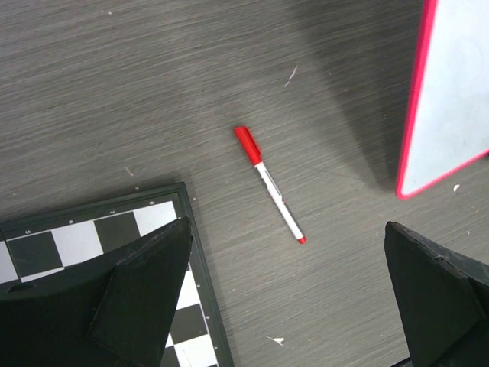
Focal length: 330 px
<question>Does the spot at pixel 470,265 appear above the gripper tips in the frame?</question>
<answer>no</answer>
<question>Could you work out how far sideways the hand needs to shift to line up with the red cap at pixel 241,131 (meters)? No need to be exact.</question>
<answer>0.05 m left</answer>
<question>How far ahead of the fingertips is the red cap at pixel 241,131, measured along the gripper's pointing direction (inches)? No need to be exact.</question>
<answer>7 in</answer>
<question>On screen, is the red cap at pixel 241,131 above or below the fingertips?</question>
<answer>above</answer>
